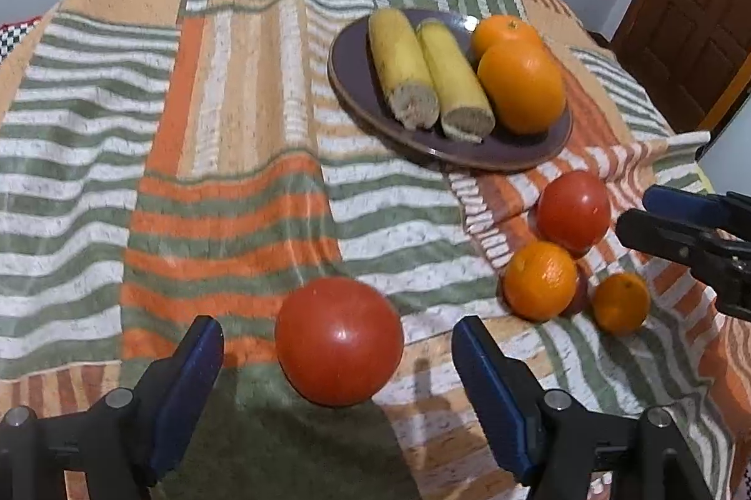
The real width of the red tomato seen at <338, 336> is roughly 4.7 centimeters.
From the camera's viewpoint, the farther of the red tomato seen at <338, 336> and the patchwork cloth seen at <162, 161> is the patchwork cloth.
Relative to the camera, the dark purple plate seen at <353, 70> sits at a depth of 25.9 centimeters.
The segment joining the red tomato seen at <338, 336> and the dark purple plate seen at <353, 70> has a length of 19.8 centimeters.
